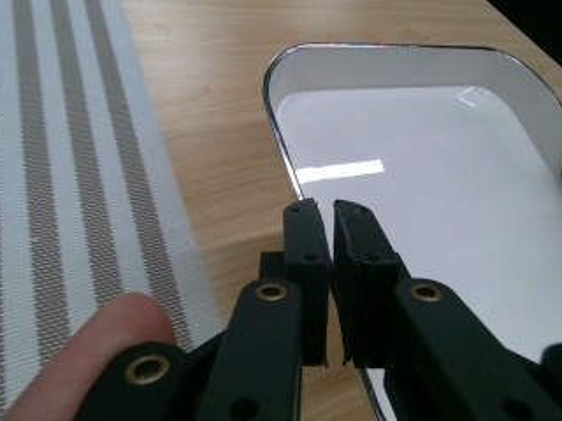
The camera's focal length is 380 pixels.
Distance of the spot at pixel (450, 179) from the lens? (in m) 0.183 meters.
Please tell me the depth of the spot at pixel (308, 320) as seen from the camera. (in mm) 77 millimeters.
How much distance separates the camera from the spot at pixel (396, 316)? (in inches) 2.7 inches.
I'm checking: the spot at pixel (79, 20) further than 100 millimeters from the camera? Yes.
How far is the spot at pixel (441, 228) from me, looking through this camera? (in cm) 16.9 centimeters.
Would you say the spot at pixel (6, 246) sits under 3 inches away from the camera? No.
